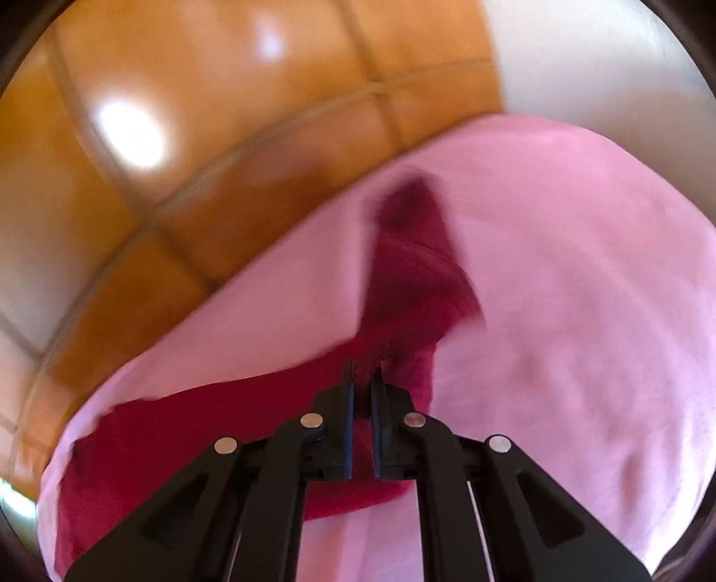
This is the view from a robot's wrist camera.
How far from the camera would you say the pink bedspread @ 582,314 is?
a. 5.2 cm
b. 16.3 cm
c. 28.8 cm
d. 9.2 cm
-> b
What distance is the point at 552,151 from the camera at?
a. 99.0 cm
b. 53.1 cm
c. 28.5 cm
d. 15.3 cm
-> c
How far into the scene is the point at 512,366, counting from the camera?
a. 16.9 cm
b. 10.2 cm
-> a
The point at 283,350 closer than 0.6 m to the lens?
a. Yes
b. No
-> a
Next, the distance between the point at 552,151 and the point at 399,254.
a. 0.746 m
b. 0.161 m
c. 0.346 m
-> c
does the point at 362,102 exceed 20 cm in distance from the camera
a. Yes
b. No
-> a
